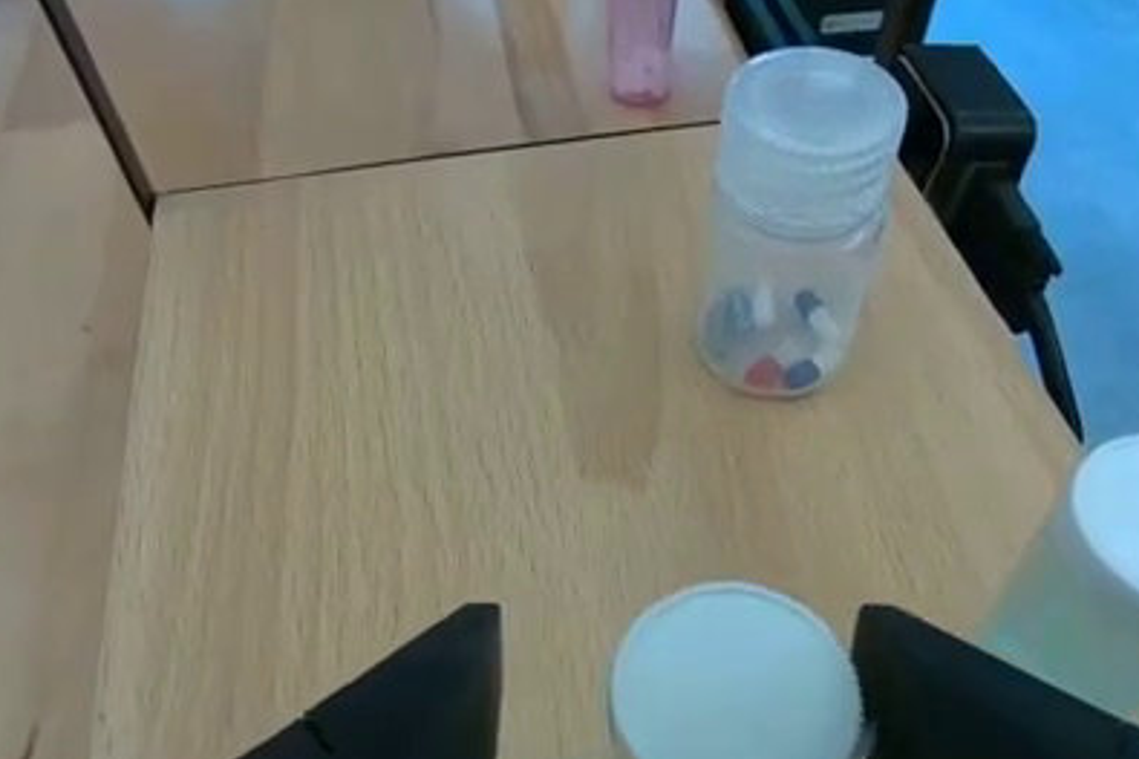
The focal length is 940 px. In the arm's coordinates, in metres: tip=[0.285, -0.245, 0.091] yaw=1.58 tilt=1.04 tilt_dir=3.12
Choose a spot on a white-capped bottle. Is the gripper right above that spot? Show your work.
White-capped bottle: pixel (733, 728)
Where the gripper would land: (677, 663)
Gap right in the picture ≈ 0.004 m
Gap up in the picture ≈ -0.012 m
Picture right, in the arm's axes = (cos(yaw), sin(yaw)) = (cos(1.58), sin(1.58)) = (-0.009, 1.000)
Picture up, in the arm's axes = (-sin(yaw), cos(yaw)) = (-1.000, -0.009)
Move = gap right × picture right + gap up × picture up = 0.004 × (-0.009, 1.000) + (-0.012) × (-1.000, -0.009) = (0.012, 0.004) m
Target = tip + move = (0.285, -0.245) + (0.012, 0.004) = (0.297, -0.241) m
Length of the move = √(0.012² + 0.004²) = 0.013 m
Lined up (within 0.02 m)? 0.013 < 0.02, so yes
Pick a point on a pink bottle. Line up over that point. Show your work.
Pink bottle: pixel (641, 38)
Where the gripper would land: (677, 663)
Gap right in the picture ≈ 0.011 m (measured in the arm's xy plane; from this camera angle, the point appears left of the landing spot)
Gap up in the picture ≈ 0.281 m
Picture right, in the arm's axes = (cos(yaw), sin(yaw)) = (cos(1.58), sin(1.58)) = (-0.009, 1.000)
Picture up, in the arm's axes = (-sin(yaw), cos(yaw)) = (-1.000, -0.009)
Move = gap right × picture right + gap up × picture up = 0.011 × (-0.009, 1.000) + 0.281 × (-1.000, -0.009) = (-0.281, 0.008) m
Target = tip + move = (0.285, -0.245) + (-0.281, 0.008) = (0.004, -0.237) m
Length of the move = √((-0.281)² + 0.008²) = 0.281 m
Lined up already (within 0.02 m)? 0.281 ≥ 0.02, so no
